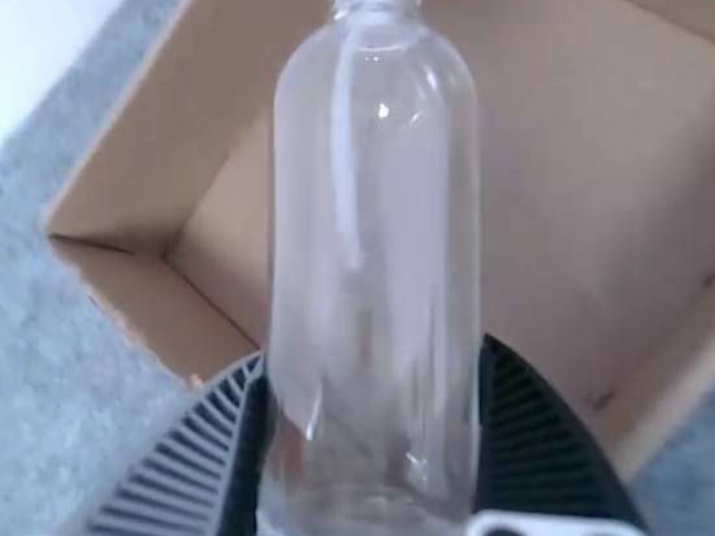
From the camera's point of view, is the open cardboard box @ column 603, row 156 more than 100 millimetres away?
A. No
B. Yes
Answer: B
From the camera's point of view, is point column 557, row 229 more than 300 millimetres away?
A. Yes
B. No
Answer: B
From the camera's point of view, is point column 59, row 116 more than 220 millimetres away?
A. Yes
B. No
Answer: A
